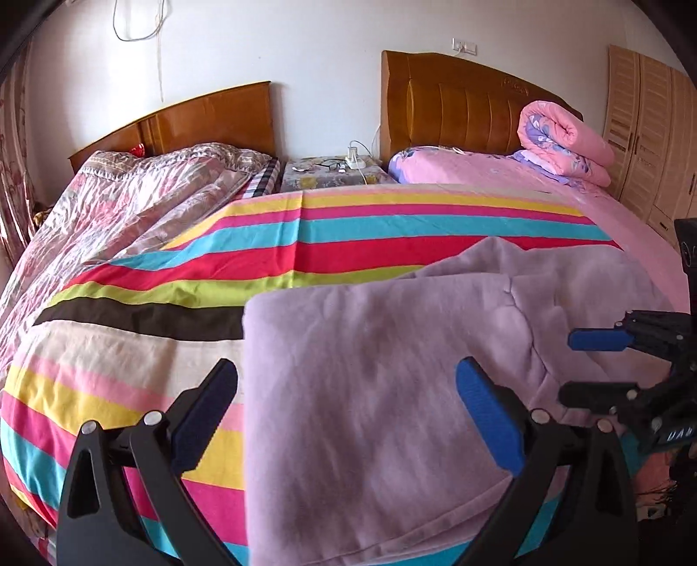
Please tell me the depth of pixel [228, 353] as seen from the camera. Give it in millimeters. 218
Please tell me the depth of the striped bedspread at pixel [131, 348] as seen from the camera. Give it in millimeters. 200
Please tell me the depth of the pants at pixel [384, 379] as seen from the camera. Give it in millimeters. 169
